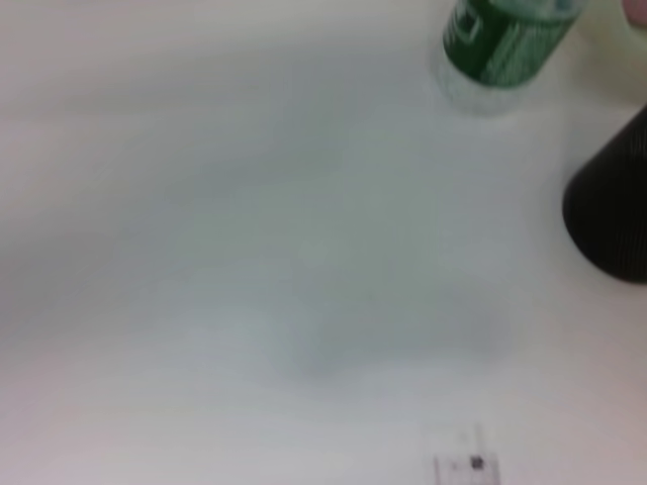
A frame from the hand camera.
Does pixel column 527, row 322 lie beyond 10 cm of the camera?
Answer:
yes
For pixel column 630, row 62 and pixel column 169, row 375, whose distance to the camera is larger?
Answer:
pixel column 630, row 62
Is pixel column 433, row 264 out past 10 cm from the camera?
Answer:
yes
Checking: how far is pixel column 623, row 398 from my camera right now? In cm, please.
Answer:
31.6
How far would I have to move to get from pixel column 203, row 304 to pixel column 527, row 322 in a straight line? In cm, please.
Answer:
16.9
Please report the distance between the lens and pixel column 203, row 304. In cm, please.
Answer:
30.8
